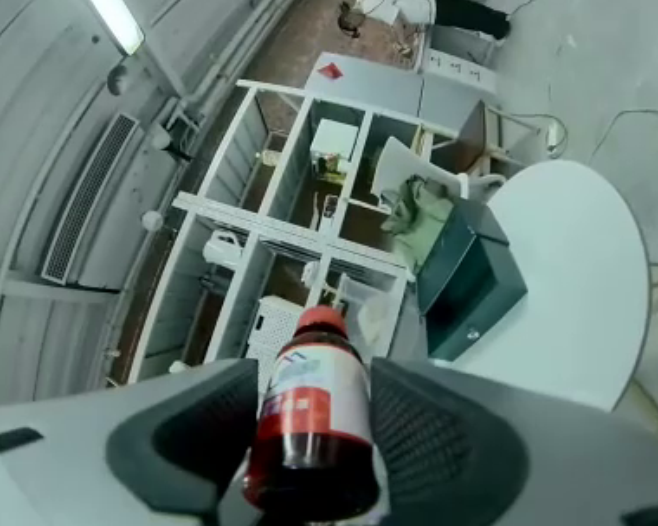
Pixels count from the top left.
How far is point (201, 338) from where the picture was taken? 188 cm
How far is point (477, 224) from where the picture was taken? 45 cm
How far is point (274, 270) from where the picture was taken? 199 cm
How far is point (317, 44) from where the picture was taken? 242 cm
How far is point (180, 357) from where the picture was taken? 181 cm
